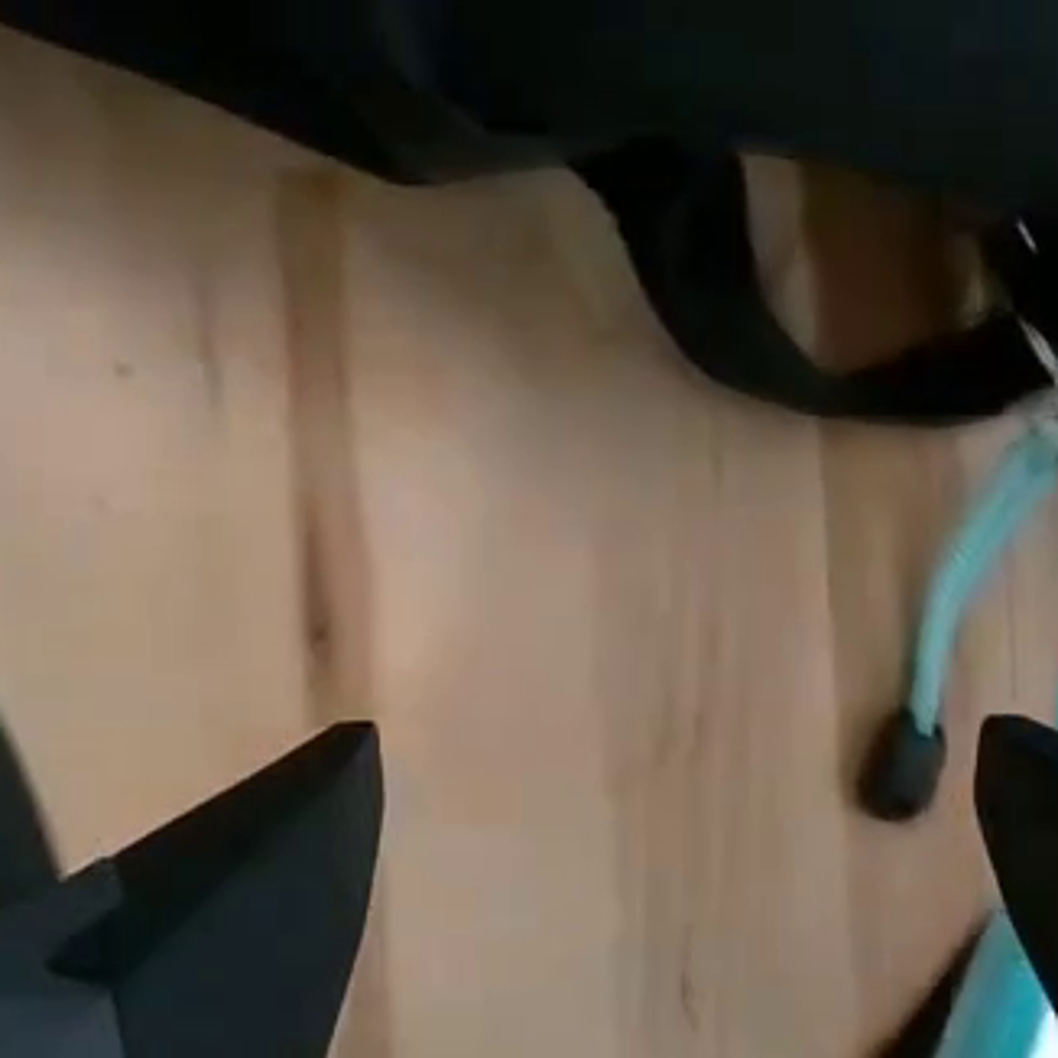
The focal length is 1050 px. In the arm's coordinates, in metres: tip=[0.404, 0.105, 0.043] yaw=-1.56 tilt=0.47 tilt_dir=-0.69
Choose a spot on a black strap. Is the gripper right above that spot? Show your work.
Black strap: at (774, 365)
Going straight down, the gripper lands at: (547, 706)
Error right in the picture ≈ 0.038 m
Error up in the picture ≈ 0.055 m
Picture right, in the arm's axes = (cos(yaw), sin(yaw)) = (cos(-1.56), sin(-1.56)) = (0.011, -1.000)
Picture up, in the arm's axes = (-sin(yaw), cos(yaw)) = (1.000, 0.011)
Move = error right × picture right + error up × picture up = 0.038 × (0.011, -1.000) + 0.055 × (1.000, 0.011) = (0.055, -0.037) m
Target = tip + move = (0.404, 0.105) + (0.055, -0.037) = (0.459, 0.068) m
Length of the move = √(0.055² + (-0.037)²) = 0.066 m
Lined up (within 0.02 m)? 0.066 ≥ 0.02, so no
